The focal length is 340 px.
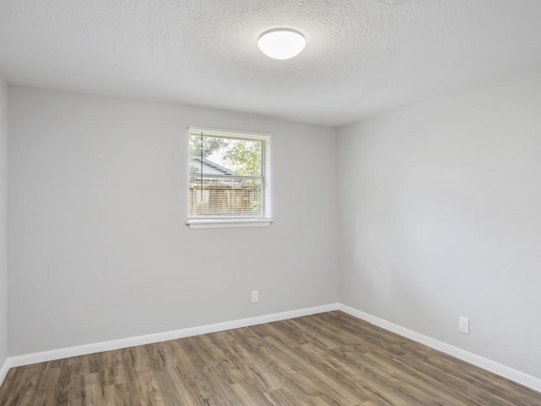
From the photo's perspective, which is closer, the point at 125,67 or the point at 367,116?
the point at 125,67

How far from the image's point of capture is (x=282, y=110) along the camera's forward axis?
3.78m

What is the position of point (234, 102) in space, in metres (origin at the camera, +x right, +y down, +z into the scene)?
(-0.37, -1.02, 3.49)

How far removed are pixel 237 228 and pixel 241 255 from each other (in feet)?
1.00

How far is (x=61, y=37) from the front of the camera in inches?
84.3

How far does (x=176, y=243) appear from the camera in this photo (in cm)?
352

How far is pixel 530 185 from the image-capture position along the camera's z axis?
259 centimetres

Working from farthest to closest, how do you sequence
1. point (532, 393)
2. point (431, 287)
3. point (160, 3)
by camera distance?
point (431, 287) → point (532, 393) → point (160, 3)

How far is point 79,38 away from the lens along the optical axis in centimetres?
215

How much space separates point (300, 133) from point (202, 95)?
1.45 meters

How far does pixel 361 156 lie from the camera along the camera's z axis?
417cm

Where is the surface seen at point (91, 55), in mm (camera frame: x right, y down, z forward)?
(-1241, -1023, 2396)

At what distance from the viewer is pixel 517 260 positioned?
266 centimetres

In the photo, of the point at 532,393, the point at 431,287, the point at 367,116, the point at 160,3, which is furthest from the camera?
the point at 367,116

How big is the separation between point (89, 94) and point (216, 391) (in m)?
2.77

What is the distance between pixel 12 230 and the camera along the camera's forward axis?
2911 millimetres

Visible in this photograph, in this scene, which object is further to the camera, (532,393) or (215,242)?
(215,242)

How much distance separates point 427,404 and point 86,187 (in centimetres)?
323

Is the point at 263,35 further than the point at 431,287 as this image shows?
No

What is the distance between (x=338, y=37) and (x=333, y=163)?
2456 millimetres

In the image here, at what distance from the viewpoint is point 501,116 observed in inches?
109

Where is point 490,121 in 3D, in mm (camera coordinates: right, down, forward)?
(1812, -675, 2843)

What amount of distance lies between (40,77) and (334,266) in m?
3.68
